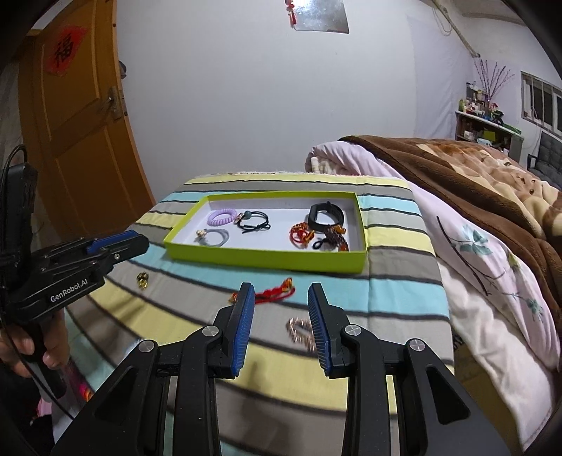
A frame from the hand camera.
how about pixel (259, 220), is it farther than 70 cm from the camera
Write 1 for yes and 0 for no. 0
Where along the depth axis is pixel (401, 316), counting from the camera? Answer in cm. Roughly 18.6 cm from the viewpoint.
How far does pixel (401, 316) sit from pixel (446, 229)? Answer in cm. Around 29.0 cm.
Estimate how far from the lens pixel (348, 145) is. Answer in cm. 67.8 cm from the camera.
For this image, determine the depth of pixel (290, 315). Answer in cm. 21.4 cm, roughly.
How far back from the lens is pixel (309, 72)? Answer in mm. Roughly 1088 mm from the viewpoint.
